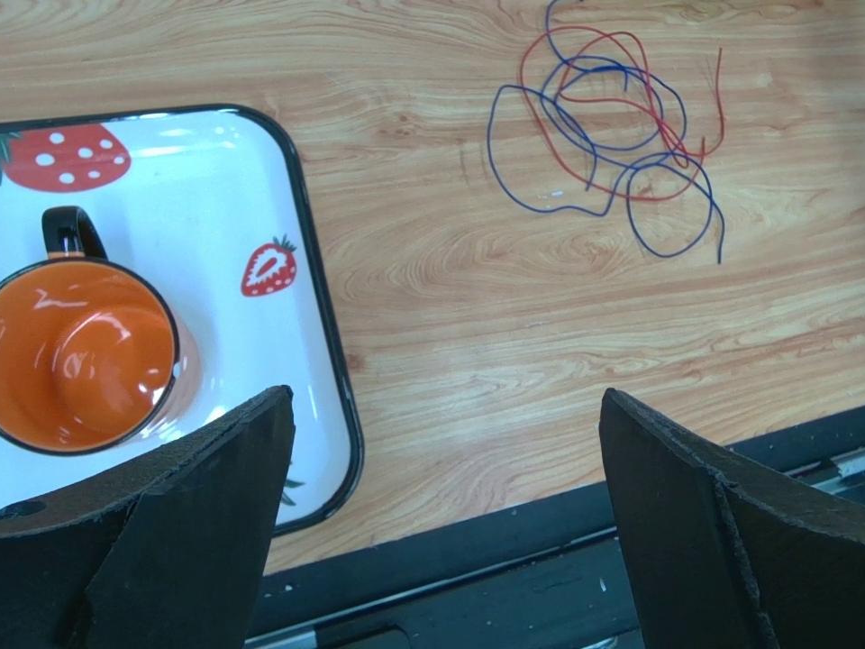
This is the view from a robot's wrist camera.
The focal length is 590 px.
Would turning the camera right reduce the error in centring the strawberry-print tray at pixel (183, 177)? no
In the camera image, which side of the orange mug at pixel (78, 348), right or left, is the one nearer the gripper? right
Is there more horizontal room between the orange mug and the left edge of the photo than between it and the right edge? no
